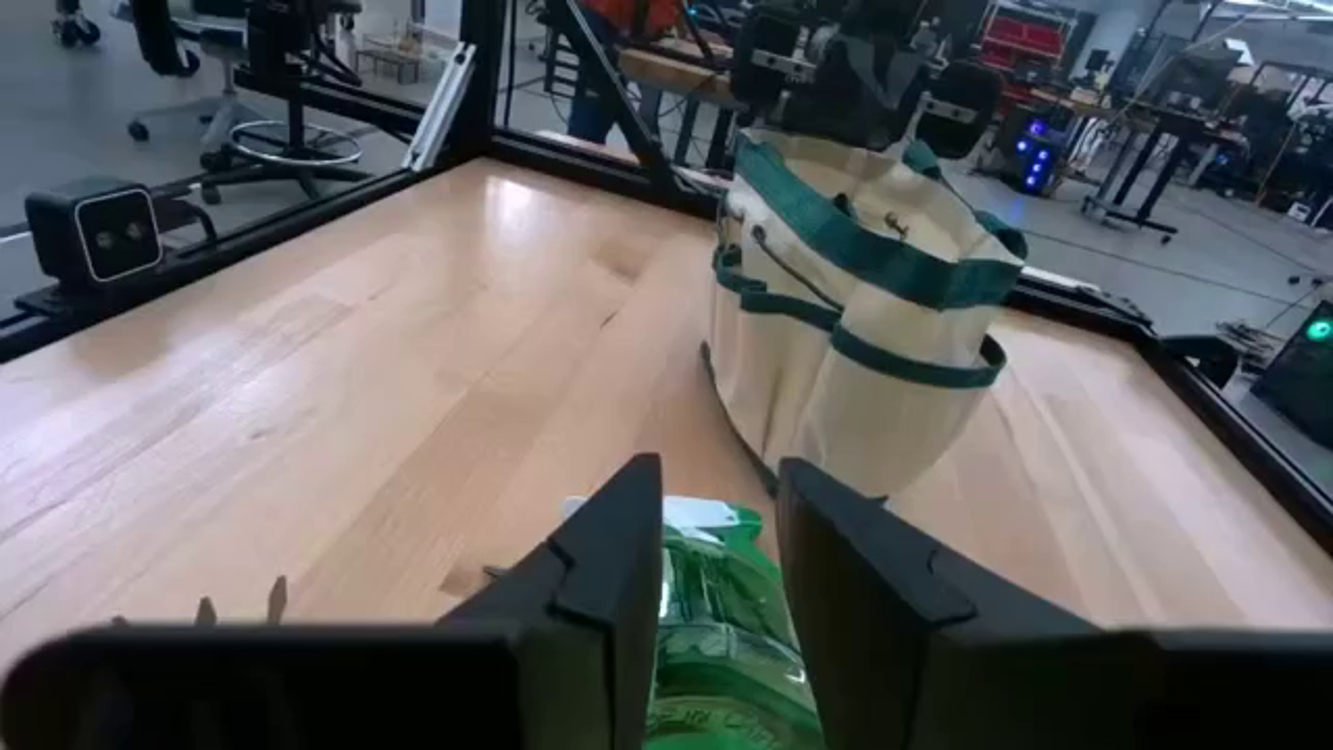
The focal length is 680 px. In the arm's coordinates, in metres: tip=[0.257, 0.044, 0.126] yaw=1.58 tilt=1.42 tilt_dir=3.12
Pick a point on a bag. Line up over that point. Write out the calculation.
Bag: pixel (863, 269)
Spot straight below the gripper: below the picture
Offset right in the picture ≈ 0.073 m
Offset up in the picture ≈ 0.171 m
Picture right, in the arm's axes = (cos(yaw), sin(yaw)) = (cos(1.58), sin(1.58)) = (-0.009, 1.000)
Picture up, in the arm's axes = (-sin(yaw), cos(yaw)) = (-1.000, -0.009)
Move = offset right * picture right + offset up * picture up = 0.073 * (-0.009, 1.000) + 0.171 * (-1.000, -0.009) = (-0.172, 0.071) m
Target = tip + move = (0.257, 0.044) + (-0.172, 0.071) = (0.085, 0.115) m
Distance to move = sqrt((-0.172)^2 + 0.071^2) = 0.186 m
Lined up before moving (within 0.02 m)? 0.186 >= 0.02, so no
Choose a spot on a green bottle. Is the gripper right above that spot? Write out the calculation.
Green bottle: pixel (734, 701)
Spot straight below the gripper: below the picture
Offset right in the picture ≈ 0.029 m
Offset up in the picture ≈ 0.033 m
Picture right, in the arm's axes = (cos(yaw), sin(yaw)) = (cos(1.58), sin(1.58)) = (-0.009, 1.000)
Picture up, in the arm's axes = (-sin(yaw), cos(yaw)) = (-1.000, -0.009)
Move = offset right * picture right + offset up * picture up = 0.029 * (-0.009, 1.000) + 0.033 * (-1.000, -0.009) = (-0.033, 0.029) m
Target = tip + move = (0.257, 0.044) + (-0.033, 0.029) = (0.224, 0.073) m
Distance to move = sqrt((-0.033)^2 + 0.029^2) = 0.044 m
Lined up (within 0.02 m)? 0.044 >= 0.02, so no
